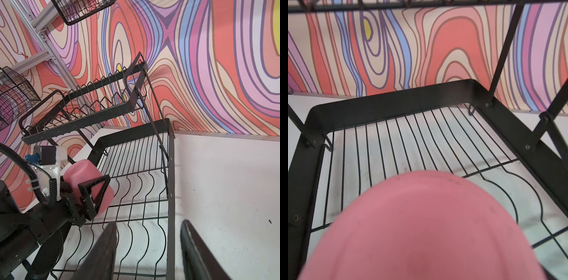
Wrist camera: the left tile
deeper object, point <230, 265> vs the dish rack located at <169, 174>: The dish rack located at <169, 174>.
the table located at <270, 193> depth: 12 inches.
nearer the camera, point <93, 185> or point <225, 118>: Point <93, 185>.
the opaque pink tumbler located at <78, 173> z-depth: 13 inches.
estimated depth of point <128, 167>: 19 inches.
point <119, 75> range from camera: 17 inches.
